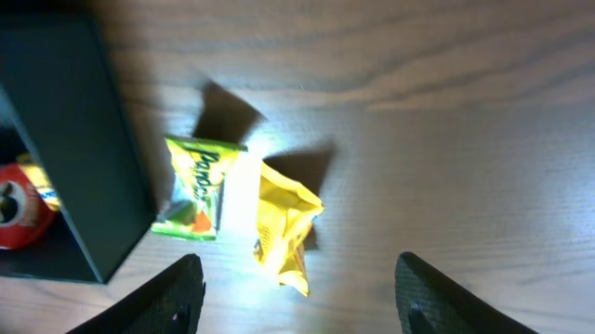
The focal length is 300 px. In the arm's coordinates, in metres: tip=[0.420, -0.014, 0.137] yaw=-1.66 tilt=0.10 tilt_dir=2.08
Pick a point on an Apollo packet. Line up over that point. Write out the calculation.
Apollo packet: at (203, 157)
Spot straight below the gripper: (313, 119)
Gap right in the picture ≈ -0.076 m
Gap up in the picture ≈ -0.019 m
Picture right, in the arm's axes = (cos(yaw), sin(yaw)) = (cos(-1.66), sin(-1.66)) = (-0.089, -0.996)
Picture up, in the arm's axes = (-sin(yaw), cos(yaw)) = (0.996, -0.089)
Move = gap right × picture right + gap up × picture up = -0.076 × (-0.089, -0.996) + (-0.019) × (0.996, -0.089) = (-0.012, 0.077) m
New position = tip + move = (0.420, -0.014) + (-0.012, 0.077) = (0.408, 0.063) m
Length of the move = √((-0.012)² + 0.077²) = 0.078 m
Lined up already (within 0.02 m)? 0.078 ≥ 0.02, so no
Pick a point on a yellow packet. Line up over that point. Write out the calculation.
Yellow packet: at (290, 205)
Spot straight below the gripper: (313, 119)
Gap right in the picture ≈ -0.015 m
Gap up in the picture ≈ -0.060 m
Picture right, in the arm's axes = (cos(yaw), sin(yaw)) = (cos(-1.66), sin(-1.66)) = (-0.089, -0.996)
Picture up, in the arm's axes = (-sin(yaw), cos(yaw)) = (0.996, -0.089)
Move = gap right × picture right + gap up × picture up = -0.015 × (-0.089, -0.996) + (-0.060) × (0.996, -0.089) = (-0.058, 0.020) m
New position = tip + move = (0.420, -0.014) + (-0.058, 0.020) = (0.362, 0.006) m
Length of the move = √((-0.058)² + 0.020²) = 0.061 m
Lined up already (within 0.02 m)? 0.061 ≥ 0.02, so no
